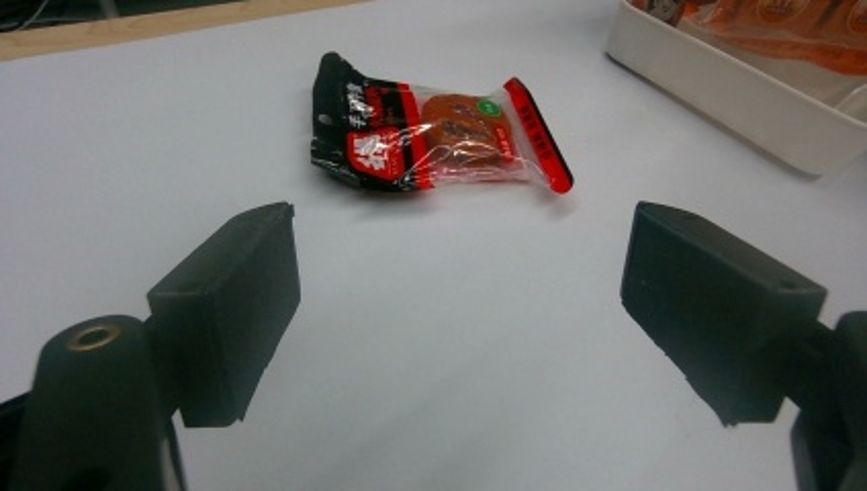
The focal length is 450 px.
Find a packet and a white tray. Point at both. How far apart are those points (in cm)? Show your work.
Packet: at (407, 138), depth ≈ 26.8 cm
White tray: at (814, 138), depth ≈ 31.7 cm
Gap across the image ≈ 29.0 cm
Depth gap = 31.7 - 26.8 = 4.9 cm
Straight-line distance = √(gap across the image² + depth gap²) = √(29.0² + 4.9²) = 29.4 cm
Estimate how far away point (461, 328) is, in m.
0.21
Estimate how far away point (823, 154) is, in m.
0.32
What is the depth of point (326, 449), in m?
0.17
